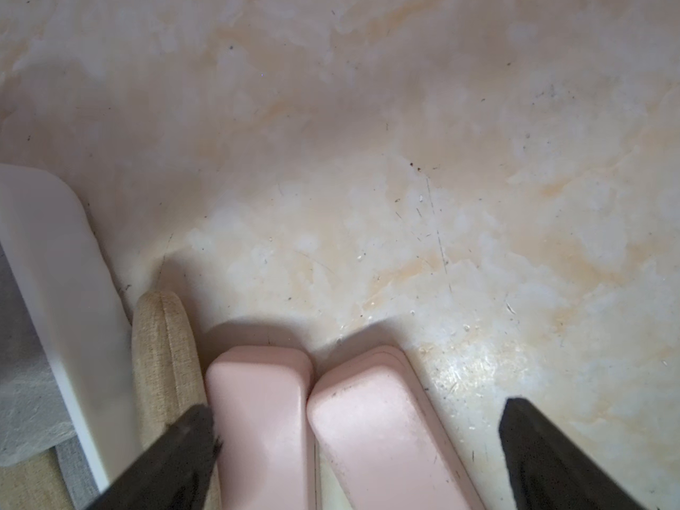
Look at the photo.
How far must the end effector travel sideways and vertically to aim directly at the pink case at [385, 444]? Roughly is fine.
Right 2 cm, down 12 cm
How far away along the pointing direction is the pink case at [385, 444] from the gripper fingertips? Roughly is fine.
8 cm
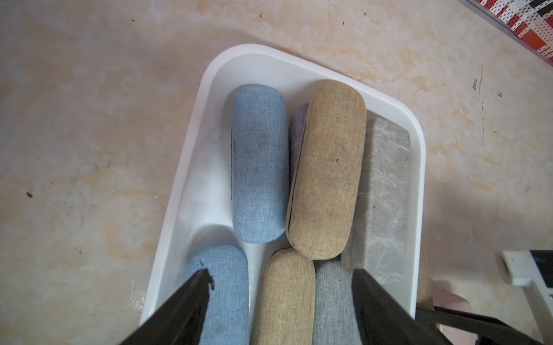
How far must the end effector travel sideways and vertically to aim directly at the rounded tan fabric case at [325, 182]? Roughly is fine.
Right 4 cm, up 0 cm
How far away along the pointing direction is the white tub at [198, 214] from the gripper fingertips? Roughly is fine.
10 cm
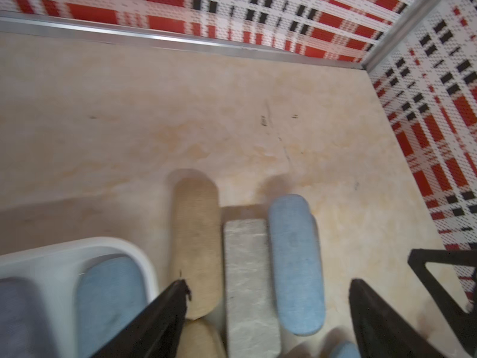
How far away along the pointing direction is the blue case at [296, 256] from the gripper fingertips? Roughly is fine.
12 cm
